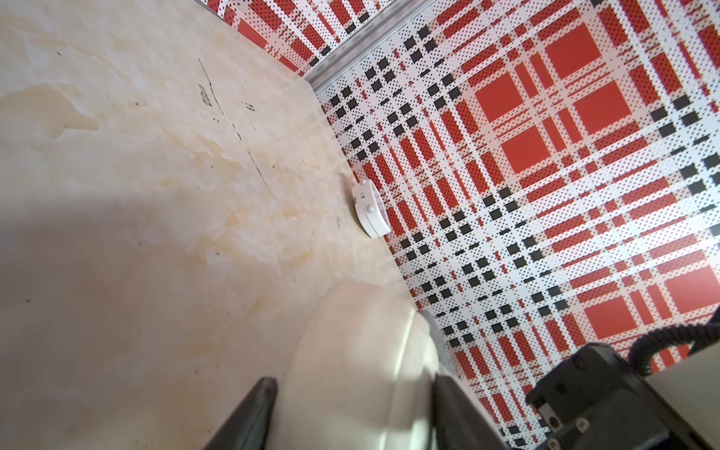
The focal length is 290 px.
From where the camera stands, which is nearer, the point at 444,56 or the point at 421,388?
the point at 421,388

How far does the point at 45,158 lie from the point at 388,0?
2.111 feet

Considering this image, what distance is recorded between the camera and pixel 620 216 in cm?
56.1

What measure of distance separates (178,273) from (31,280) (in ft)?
0.22

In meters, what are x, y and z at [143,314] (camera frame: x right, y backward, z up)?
(-0.120, -0.156, -0.047)

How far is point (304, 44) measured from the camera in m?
0.59

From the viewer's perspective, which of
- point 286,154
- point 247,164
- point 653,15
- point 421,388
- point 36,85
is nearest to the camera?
point 421,388

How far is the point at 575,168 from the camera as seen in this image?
0.57m

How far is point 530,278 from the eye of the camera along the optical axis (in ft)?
2.03

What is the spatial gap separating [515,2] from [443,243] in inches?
18.48

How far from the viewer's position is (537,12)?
56.7 cm

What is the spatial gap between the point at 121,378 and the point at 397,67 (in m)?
0.68

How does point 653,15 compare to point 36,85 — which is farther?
point 653,15

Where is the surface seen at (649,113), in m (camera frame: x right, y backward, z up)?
(0.522, -0.534, 0.187)

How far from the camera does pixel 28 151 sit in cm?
14.2

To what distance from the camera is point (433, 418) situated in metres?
0.09

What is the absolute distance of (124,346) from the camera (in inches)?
5.58

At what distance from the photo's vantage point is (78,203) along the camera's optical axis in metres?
0.15

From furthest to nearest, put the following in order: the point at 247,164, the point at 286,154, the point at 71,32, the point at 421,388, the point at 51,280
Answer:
the point at 286,154, the point at 247,164, the point at 71,32, the point at 51,280, the point at 421,388

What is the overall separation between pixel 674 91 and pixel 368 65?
0.57 meters

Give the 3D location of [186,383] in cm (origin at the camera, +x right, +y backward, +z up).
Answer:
(-9.9, -16.0, -8.4)

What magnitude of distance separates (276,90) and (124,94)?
28.0 cm
